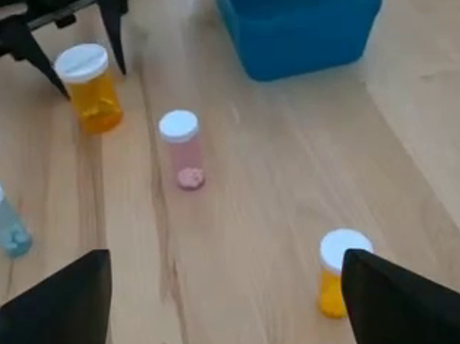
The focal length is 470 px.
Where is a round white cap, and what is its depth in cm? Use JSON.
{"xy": [82, 61], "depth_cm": 38.5}
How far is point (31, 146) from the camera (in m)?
0.425
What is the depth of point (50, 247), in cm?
34.8
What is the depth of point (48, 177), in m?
0.397
